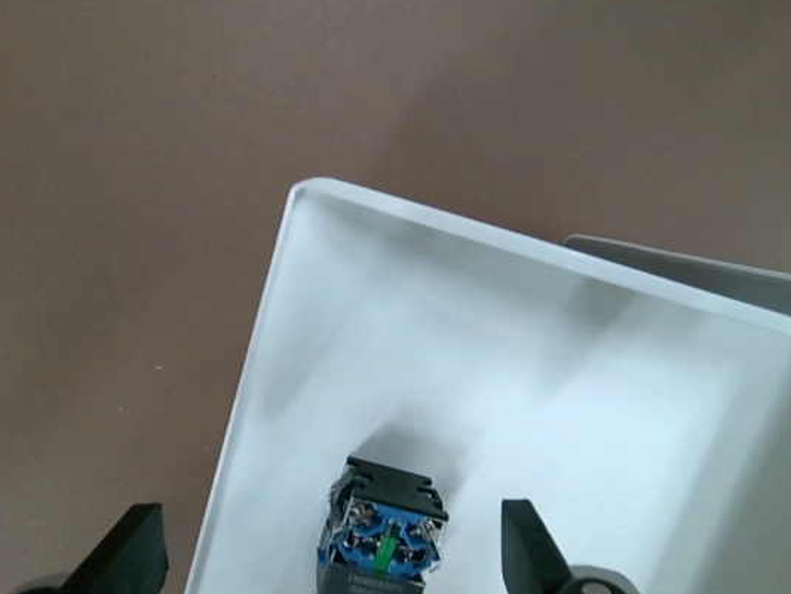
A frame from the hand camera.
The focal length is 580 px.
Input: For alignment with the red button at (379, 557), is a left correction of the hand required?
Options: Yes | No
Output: No
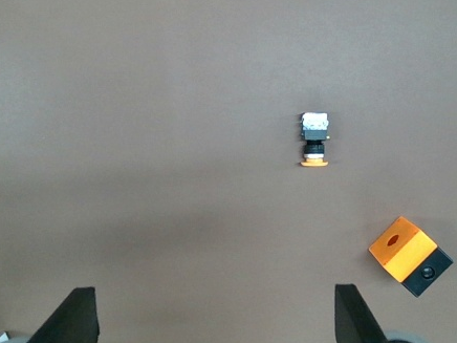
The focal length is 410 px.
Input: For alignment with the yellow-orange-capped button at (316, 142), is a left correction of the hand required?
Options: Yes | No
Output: No
